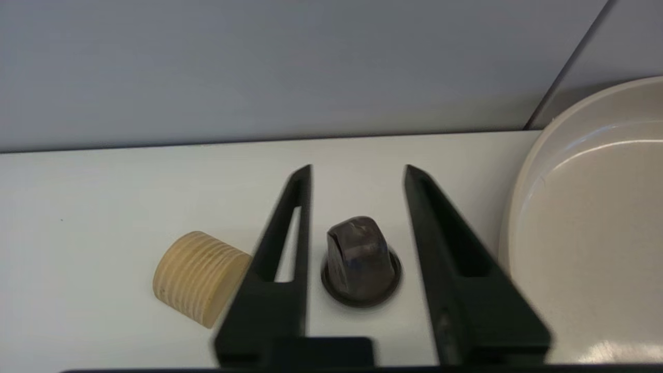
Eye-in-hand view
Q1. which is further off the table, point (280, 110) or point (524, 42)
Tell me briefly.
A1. It's point (524, 42).

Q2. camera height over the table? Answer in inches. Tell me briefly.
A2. It's 6.4 in up.

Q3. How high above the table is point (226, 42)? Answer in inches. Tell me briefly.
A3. It's 2.7 in up.

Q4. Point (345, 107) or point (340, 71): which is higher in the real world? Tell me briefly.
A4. It's point (340, 71).

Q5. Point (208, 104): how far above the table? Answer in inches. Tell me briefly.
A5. Its height is 1.2 in.

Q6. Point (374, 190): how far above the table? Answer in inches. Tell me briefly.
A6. Its height is 0.0 in.

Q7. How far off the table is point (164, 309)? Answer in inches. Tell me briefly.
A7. Its height is 0.0 in.

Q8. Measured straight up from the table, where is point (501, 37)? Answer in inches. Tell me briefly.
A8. It's 2.5 in up.

